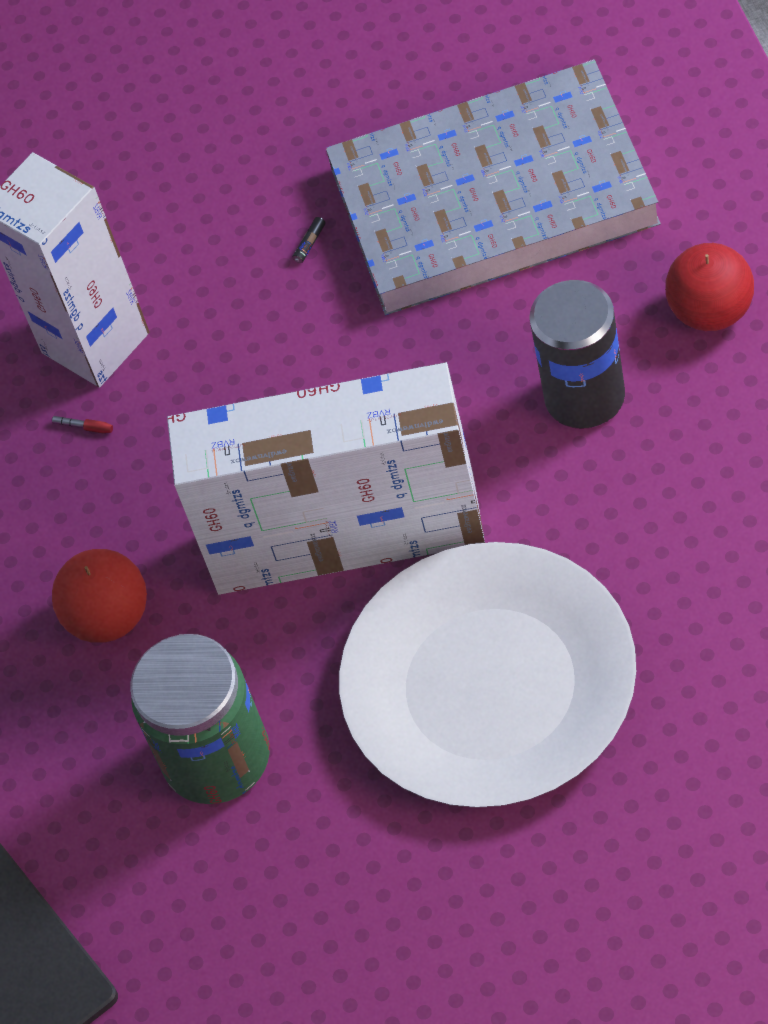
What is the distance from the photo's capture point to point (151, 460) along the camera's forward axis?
236.9cm

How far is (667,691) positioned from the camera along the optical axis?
218.7 cm

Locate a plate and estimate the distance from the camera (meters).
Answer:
[487,674], 2.213 meters

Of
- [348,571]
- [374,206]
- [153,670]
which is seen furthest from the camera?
[374,206]

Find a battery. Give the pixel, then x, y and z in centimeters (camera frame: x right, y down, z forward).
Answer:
(308, 240), at (-6.5, -23.2, 245.0)

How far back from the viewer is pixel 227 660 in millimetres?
2110

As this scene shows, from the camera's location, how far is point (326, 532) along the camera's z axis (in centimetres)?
223.3

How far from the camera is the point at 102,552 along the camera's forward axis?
225.5 centimetres

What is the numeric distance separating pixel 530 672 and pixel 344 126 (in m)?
0.579

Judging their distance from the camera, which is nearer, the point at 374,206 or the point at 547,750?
the point at 547,750

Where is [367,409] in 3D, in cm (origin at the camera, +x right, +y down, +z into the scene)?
(-1.2, -7.7, 215.9)

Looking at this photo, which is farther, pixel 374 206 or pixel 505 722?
pixel 374 206

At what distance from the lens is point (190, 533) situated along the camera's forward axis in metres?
2.326

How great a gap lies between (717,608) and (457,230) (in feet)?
1.354

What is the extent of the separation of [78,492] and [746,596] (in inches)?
21.95

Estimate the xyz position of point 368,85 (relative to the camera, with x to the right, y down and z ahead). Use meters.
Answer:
(-0.014, -0.378, 2.543)

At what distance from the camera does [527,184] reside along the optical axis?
7.937ft

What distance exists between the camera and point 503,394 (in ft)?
7.712

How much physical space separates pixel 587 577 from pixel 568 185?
0.377 meters
